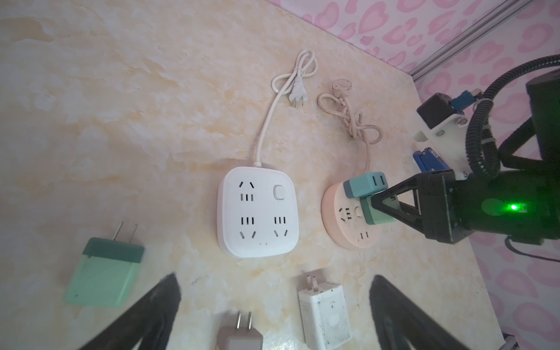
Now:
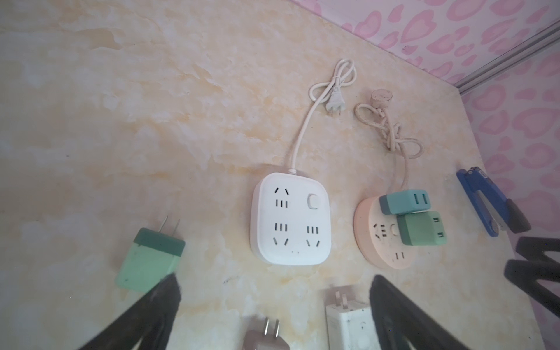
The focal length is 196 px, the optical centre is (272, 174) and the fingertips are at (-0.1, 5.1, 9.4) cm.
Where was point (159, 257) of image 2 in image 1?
[114, 267]
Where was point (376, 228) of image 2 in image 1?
[341, 212]
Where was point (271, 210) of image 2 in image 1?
[237, 205]
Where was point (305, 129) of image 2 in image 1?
[269, 121]
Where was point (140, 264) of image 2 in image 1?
[92, 277]
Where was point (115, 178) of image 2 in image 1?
[56, 187]
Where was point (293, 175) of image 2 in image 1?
[258, 168]
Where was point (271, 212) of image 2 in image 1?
[236, 206]
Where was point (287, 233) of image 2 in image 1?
[254, 226]
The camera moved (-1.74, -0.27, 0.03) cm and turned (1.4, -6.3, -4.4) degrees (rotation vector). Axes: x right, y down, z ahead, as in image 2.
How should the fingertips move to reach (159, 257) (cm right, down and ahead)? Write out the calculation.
Match in image 1: (114, 267)
Lens distortion: small
Without the rotation = (114, 267) rotated by (-1.4, 6.3, 4.4) degrees = (139, 255)
Disparity in x = 139 − 159 = -20 px
Pixels from centre = 139 − 272 = -133 px
Depth = (focal length × move right − pixels from centre × move ahead) ÷ disparity = (196 × (-1.74) − (-133) × 0.03) ÷ (-20) = (-341.04 − (-3.99)) ÷ (-20) = -337.05 ÷ (-20) = 16.9 cm
Right of the camera ≈ -9.7 cm
Down from the camera ≈ 6.7 cm
Offset = (right, down, depth) − fingertips = (-9.7, 6.7, 16.9) − (-0.1, 5.1, 9.4) = (-9.6, 1.6, 7.5) cm
Is that point where the fingertips would close? no
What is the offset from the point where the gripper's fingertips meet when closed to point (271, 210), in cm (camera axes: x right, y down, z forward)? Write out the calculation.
Match in image 1: (237, 205)
Lens distortion: small
Without the rotation = (237, 205) rotated by (-1.4, 6.3, 4.4) degrees = (256, 208)
Disparity in x = 256 − 271 = -15 px
Pixels from centre = 256 − 272 = -16 px
Depth = (focal length × move right − pixels from centre × move ahead) ÷ disparity = (196 × (-1.74) − (-16) × 0.03) ÷ (-15) = (-341.04 − (-0.48)) ÷ (-15) = -340.56 ÷ (-15) = 22.7 cm
Right of the camera ≈ -0.1 cm
Down from the camera ≈ 3.8 cm
Offset = (right, down, depth) − fingertips = (-0.1, 3.8, 22.7) − (-0.1, 5.1, 9.4) = (0.0, -1.3, 13.3) cm
Is that point where the fingertips would close? no
